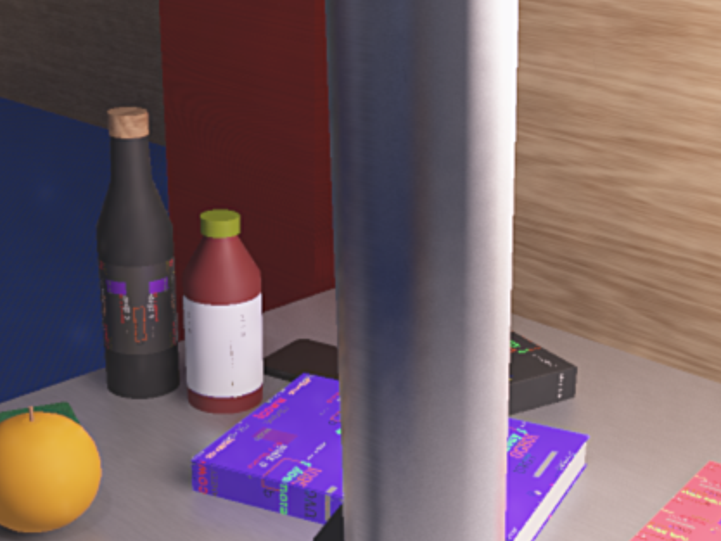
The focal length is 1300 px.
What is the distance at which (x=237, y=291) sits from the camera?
1.02m

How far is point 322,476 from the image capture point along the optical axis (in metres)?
0.91

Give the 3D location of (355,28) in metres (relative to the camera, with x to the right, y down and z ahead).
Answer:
(-0.002, -0.083, 0.457)

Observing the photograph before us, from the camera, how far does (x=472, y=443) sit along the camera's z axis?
50.7 centimetres

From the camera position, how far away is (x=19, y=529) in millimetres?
863

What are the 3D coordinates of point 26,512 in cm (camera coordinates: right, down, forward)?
(-21.5, 15.6, 84.7)

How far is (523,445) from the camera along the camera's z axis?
0.95m

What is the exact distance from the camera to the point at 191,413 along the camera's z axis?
1053mm

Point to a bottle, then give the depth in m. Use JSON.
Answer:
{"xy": [135, 268], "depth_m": 1.040}

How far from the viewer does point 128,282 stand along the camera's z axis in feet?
3.42

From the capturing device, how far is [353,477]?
1.724 ft
